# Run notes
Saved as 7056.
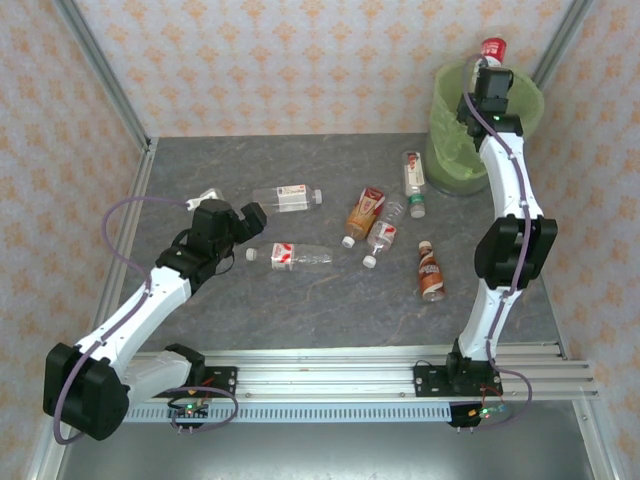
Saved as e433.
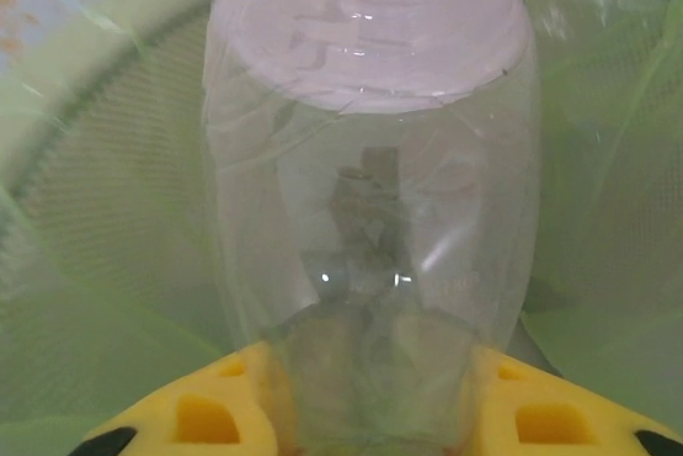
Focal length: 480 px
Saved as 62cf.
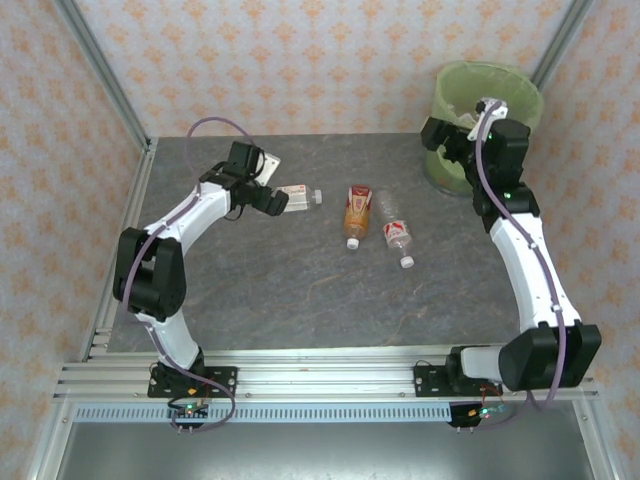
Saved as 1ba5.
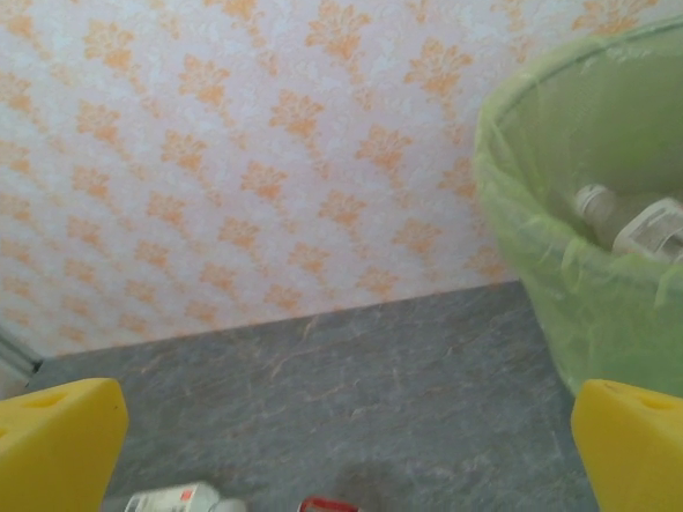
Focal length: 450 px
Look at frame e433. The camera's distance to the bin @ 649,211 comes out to twenty-three centimetres.
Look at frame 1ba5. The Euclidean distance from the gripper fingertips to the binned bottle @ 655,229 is thirty-one centimetres.
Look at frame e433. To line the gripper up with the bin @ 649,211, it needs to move thirteen centimetres right.
